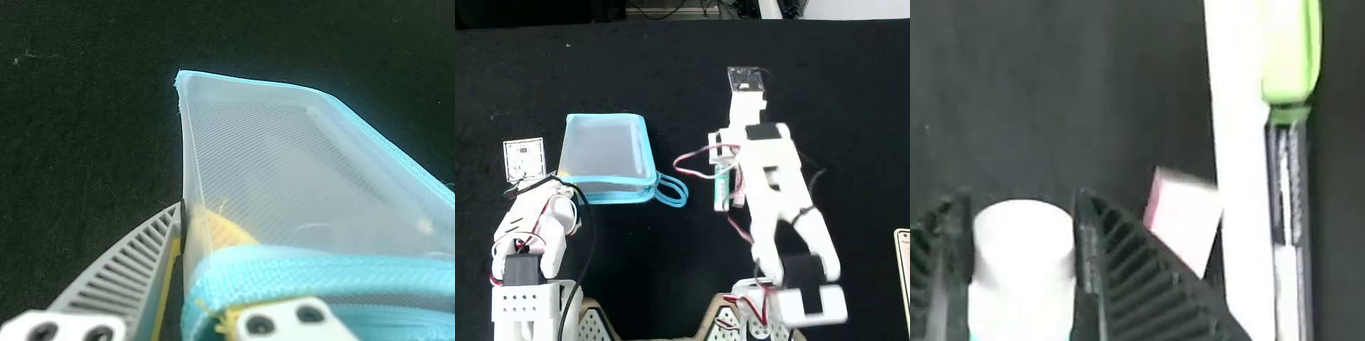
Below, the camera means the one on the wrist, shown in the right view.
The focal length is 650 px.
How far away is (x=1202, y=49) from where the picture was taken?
172 mm

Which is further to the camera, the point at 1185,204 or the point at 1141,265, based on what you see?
the point at 1185,204

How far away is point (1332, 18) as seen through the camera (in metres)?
0.172

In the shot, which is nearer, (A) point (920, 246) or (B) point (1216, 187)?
(A) point (920, 246)

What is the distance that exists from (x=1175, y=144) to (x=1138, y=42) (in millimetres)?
29

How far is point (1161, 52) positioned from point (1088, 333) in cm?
7.9

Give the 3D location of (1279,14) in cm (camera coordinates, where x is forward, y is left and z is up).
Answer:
(16.4, -3.5, 3.8)

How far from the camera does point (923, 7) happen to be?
0.546ft

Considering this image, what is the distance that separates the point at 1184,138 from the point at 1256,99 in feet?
0.071

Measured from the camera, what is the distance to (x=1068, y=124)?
0.174m

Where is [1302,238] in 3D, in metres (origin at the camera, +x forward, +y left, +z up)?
(0.175, -0.042, -0.017)

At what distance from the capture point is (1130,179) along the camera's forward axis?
0.178 m

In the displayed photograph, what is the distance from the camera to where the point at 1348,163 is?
0.180 m

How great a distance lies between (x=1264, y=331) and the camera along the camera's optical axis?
18.0cm

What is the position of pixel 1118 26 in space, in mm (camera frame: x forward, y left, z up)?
(170, 5, 38)

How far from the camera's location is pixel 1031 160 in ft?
0.576

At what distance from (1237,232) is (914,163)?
0.088m

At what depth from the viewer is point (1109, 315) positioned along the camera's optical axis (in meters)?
0.102

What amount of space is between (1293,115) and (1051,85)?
62 millimetres

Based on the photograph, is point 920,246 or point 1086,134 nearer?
point 920,246

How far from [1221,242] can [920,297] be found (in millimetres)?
100
